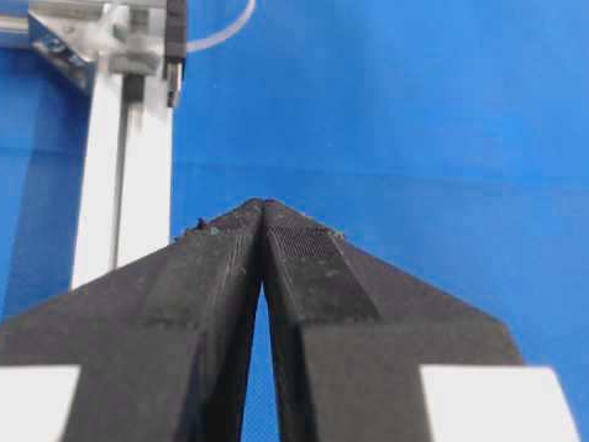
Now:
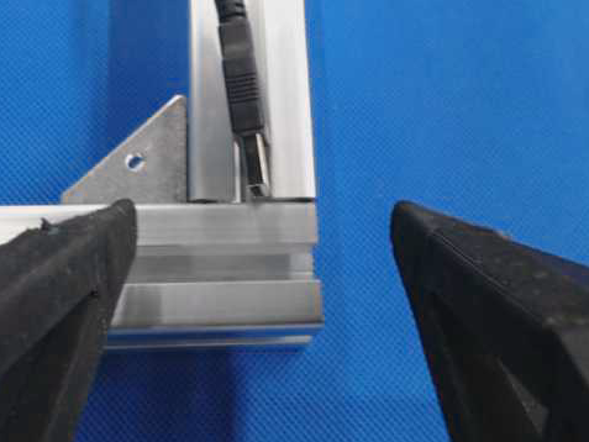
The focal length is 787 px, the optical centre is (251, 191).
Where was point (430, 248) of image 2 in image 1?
on the gripper
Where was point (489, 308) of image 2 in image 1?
on the gripper
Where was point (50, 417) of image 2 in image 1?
on the gripper
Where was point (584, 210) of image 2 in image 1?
out of view
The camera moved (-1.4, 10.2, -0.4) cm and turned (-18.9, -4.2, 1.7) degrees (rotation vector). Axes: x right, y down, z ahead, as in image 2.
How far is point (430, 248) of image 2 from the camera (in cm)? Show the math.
In image 1: it moves with the camera, so can't triangulate
Depth by eye ≈ 13.1 cm
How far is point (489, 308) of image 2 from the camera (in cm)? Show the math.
In image 1: it moves with the camera, so can't triangulate
Depth by eye ≈ 10.4 cm
